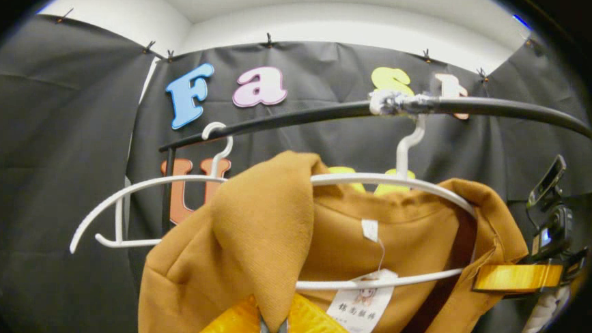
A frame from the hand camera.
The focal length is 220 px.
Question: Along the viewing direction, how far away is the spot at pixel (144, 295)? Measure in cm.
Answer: 11.0

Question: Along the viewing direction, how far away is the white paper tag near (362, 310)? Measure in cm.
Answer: 13.4

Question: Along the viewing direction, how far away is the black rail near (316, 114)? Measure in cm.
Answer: 21.0

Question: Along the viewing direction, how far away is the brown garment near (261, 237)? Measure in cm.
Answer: 11.0

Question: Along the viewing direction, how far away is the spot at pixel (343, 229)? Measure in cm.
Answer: 14.5

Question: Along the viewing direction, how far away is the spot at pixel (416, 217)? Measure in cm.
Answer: 15.8

